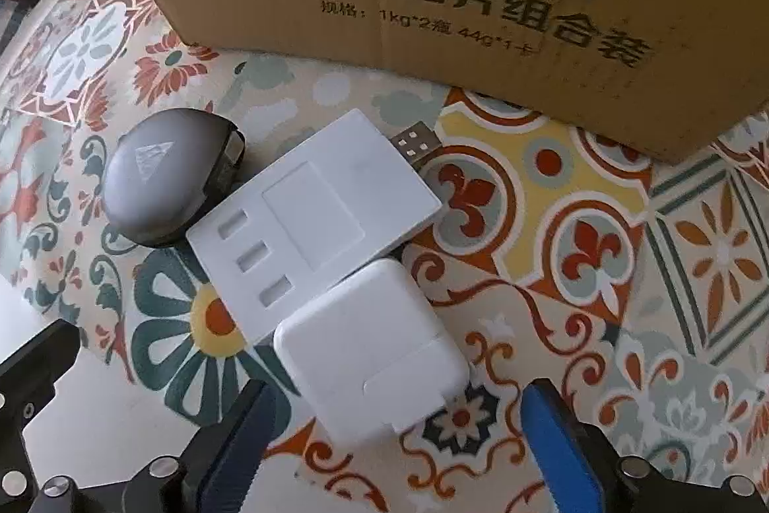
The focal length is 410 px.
[INFO] the white charger-like block at <366, 350> width, estimated (centimetres): 4
[INFO] the white charger-like block at <366, 350> distance from viewpoint (centimetres): 11
[INFO] the orange-and-teal floral tile-patterned cloth z distance from camera (centimetres): 13
